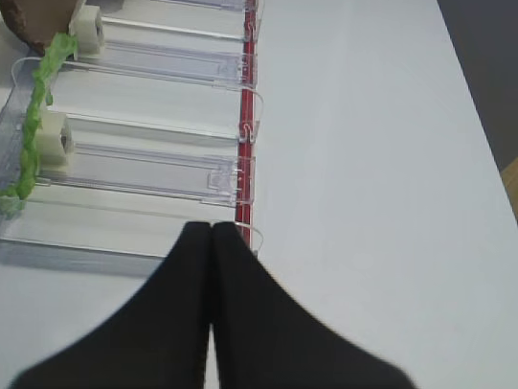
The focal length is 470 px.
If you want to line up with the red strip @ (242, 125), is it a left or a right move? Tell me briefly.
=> Aligning the TCP with the red strip @ (242, 125) requires a shift to the right.
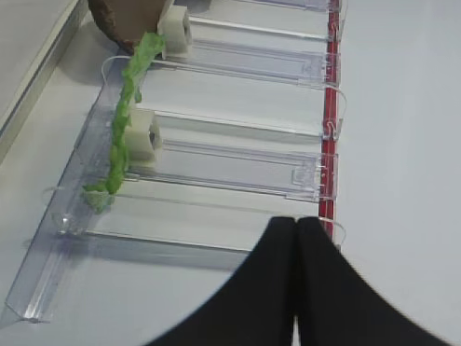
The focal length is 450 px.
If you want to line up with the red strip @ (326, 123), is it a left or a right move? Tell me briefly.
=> Aligning the TCP with the red strip @ (326, 123) requires a shift to the right.
